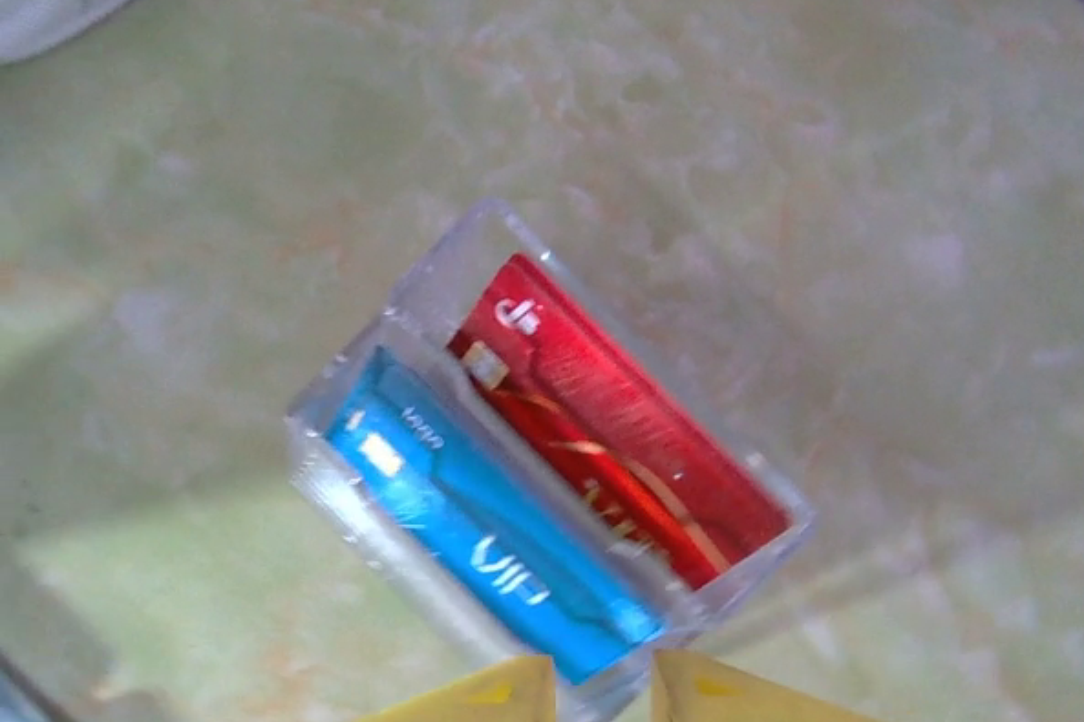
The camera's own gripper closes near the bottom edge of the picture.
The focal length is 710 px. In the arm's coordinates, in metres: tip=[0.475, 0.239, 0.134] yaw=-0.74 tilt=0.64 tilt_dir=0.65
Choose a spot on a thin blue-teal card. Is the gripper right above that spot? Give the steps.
Thin blue-teal card: pixel (485, 536)
Spot straight below the gripper: (559, 625)
Gap right in the picture: about -0.018 m
Gap up in the picture: about 0.021 m
Picture right, in the arm's axes = (cos(yaw), sin(yaw)) = (cos(-0.74), sin(-0.74)) = (0.738, -0.674)
Picture up, in the arm's axes = (-sin(yaw), cos(yaw)) = (0.674, 0.738)
Move = gap right * picture right + gap up * picture up = -0.018 * (0.738, -0.674) + 0.021 * (0.674, 0.738) = (0.001, 0.028) m
Goal = tip + move = (0.475, 0.239) + (0.001, 0.028) = (0.476, 0.267) m
Length of the move = sqrt(0.001^2 + 0.028^2) = 0.028 m
Lined up (within 0.02 m)? 0.028 >= 0.02, so no
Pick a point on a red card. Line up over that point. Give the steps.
Red card: pixel (613, 454)
Spot straight below the gripper: (559, 625)
Gap right in the picture: about 0.010 m
Gap up in the picture: about 0.039 m
Picture right, in the arm's axes = (cos(yaw), sin(yaw)) = (cos(-0.74), sin(-0.74)) = (0.738, -0.674)
Picture up, in the arm's axes = (-sin(yaw), cos(yaw)) = (0.674, 0.738)
Move = gap right * picture right + gap up * picture up = 0.010 * (0.738, -0.674) + 0.039 * (0.674, 0.738) = (0.034, 0.022) m
Goal = tip + move = (0.475, 0.239) + (0.034, 0.022) = (0.509, 0.261) m
Length of the move = sqrt(0.034^2 + 0.022^2) = 0.040 m
Lined up to begin with (within 0.02 m)? 0.040 >= 0.02, so no
